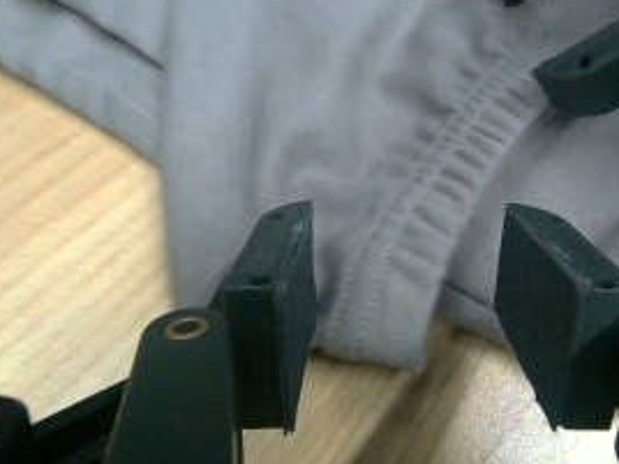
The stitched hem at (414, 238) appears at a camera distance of 0.102 m.
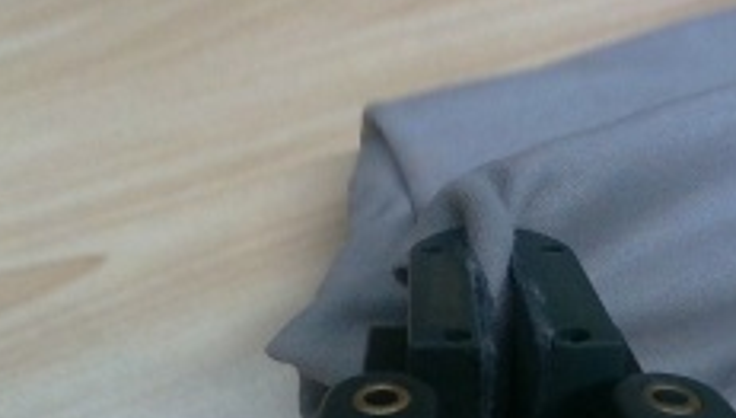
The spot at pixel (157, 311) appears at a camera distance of 0.155 m.
